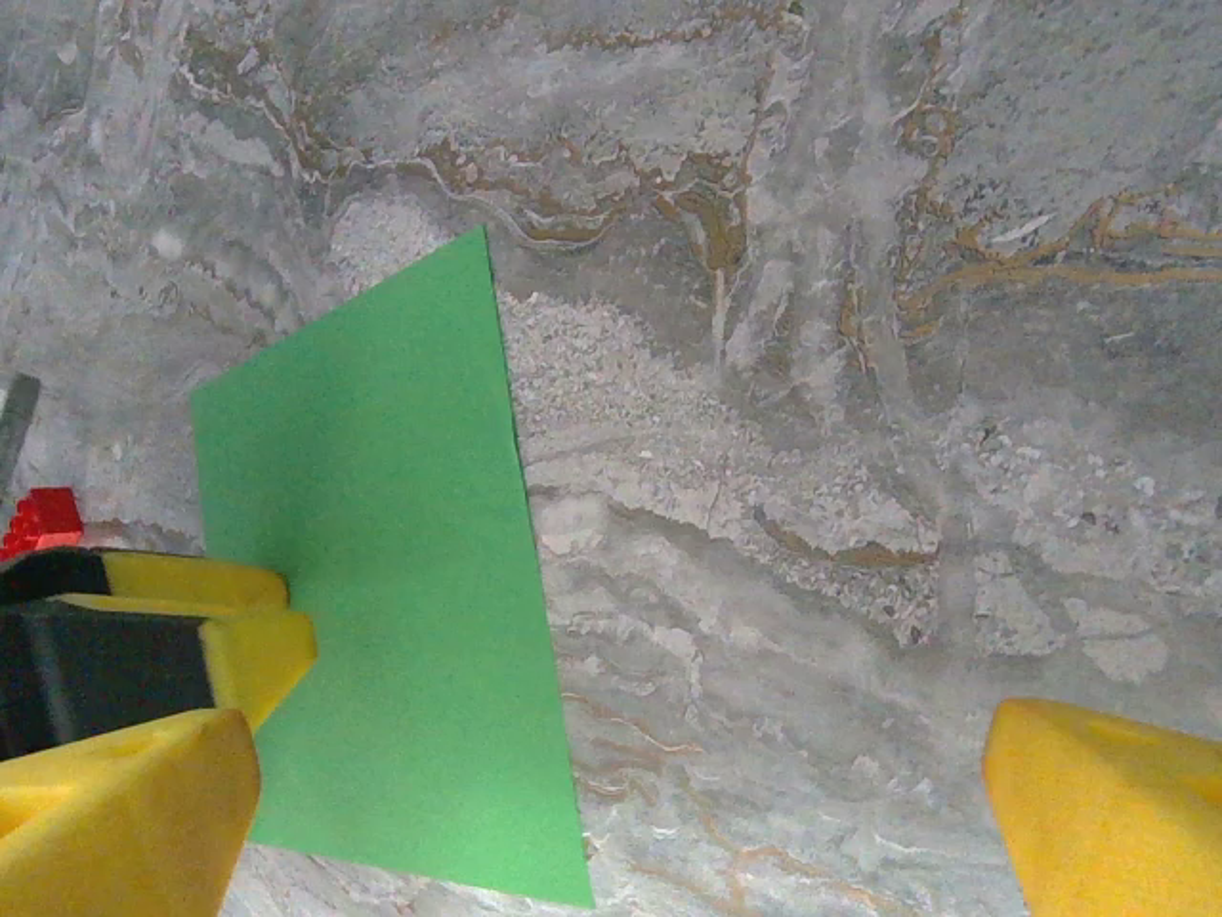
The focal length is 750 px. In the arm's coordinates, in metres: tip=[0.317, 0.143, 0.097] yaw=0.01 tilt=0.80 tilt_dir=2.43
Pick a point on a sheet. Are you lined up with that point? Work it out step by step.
Sheet: pixel (384, 633)
Spot straight below the gripper: (856, 638)
Gap right in the image: about -0.161 m
Gap up in the image: about -0.014 m
Image right, in the arm's axes = (cos(yaw), sin(yaw)) = (cos(0.01), sin(0.01)) = (1.000, 0.010)
Image up, in the arm's axes = (-sin(yaw), cos(yaw)) = (-0.010, 1.000)
Move = gap right * image right + gap up * image up = -0.161 * (1.000, 0.010) + (-0.014) * (-0.010, 1.000) = (-0.161, -0.016) m
New position = tip + move = (0.317, 0.143) + (-0.161, -0.016) = (0.156, 0.127) m
Distance to move = sqrt((-0.161)^2 + (-0.016)^2) = 0.162 m
Lined up (within 0.02 m)? 0.162 >= 0.02, so no
